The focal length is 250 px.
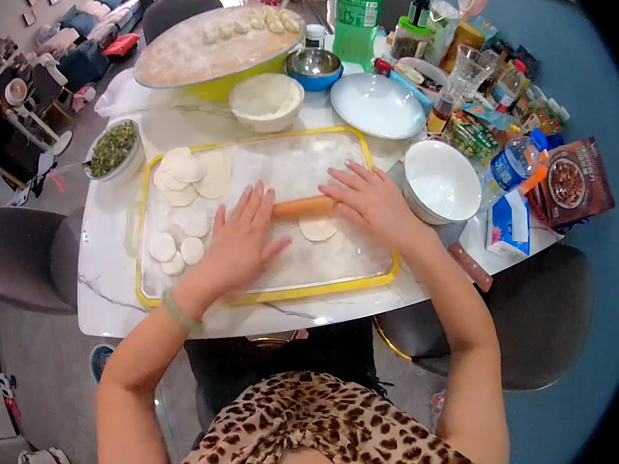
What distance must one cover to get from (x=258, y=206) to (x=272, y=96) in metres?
0.235

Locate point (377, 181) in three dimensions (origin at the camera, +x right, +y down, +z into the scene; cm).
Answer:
(10.5, -7.6, 36.3)

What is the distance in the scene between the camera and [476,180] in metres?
0.392

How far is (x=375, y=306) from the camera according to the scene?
367mm

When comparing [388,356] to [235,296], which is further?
[388,356]

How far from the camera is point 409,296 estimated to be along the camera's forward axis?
37.5 centimetres

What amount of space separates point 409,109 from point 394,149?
106 millimetres

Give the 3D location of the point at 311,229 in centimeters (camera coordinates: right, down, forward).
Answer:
(0.3, -0.3, 38.0)

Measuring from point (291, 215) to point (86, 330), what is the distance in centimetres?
47.0

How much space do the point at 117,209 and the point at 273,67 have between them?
444 millimetres

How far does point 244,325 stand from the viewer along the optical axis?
34.9 cm

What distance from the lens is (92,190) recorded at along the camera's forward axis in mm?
404

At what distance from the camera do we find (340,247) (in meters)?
0.374

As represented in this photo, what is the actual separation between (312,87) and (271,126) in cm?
16.5

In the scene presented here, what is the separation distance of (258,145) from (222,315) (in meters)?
0.302

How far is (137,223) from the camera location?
36.8 cm

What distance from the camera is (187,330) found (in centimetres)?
26.9

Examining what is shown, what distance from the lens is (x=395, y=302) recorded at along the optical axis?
370 mm

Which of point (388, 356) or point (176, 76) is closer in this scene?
point (176, 76)

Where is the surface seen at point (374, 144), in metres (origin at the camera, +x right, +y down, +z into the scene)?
(0.130, -0.167, 0.445)
